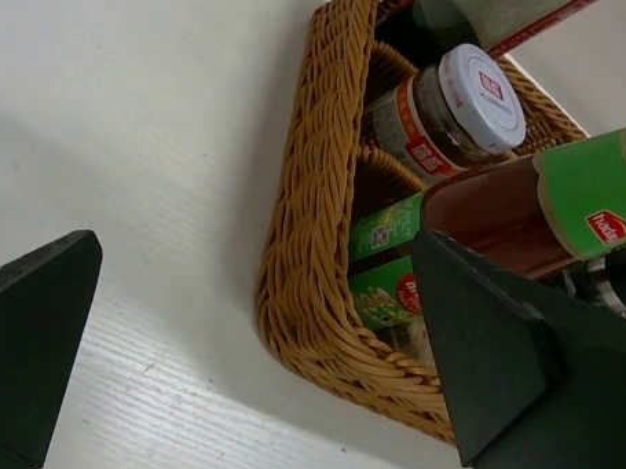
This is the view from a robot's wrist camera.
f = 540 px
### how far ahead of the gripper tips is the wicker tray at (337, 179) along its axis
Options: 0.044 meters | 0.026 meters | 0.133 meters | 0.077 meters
0.077 meters

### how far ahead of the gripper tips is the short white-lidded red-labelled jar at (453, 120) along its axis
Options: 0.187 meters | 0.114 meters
0.114 meters

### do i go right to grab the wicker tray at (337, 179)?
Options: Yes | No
Yes

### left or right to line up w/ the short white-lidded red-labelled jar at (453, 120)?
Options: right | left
right

